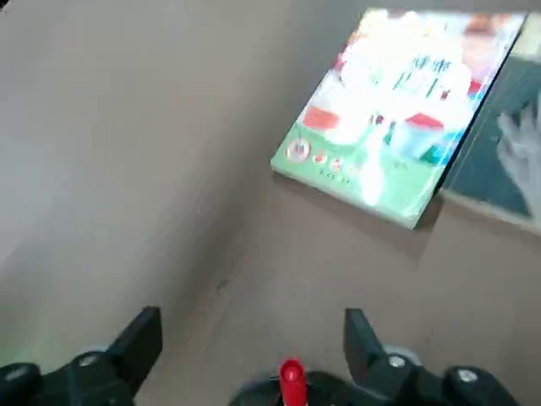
Question: fingertips to the colourful book at [373, 139] under 0.4 meters?
Answer: Yes

